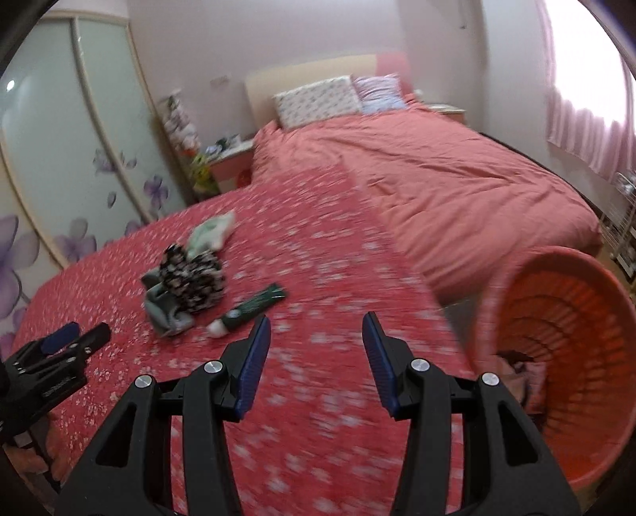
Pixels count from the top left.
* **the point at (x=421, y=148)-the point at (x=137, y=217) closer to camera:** the point at (x=421, y=148)
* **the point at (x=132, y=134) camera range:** 1.255 m
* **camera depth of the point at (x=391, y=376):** 0.073 m
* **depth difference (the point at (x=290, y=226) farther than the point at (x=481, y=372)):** 0.166 m
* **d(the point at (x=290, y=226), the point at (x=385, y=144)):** 1.106 m
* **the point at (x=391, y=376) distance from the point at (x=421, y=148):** 1.252 m
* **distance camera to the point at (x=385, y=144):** 1.168 m
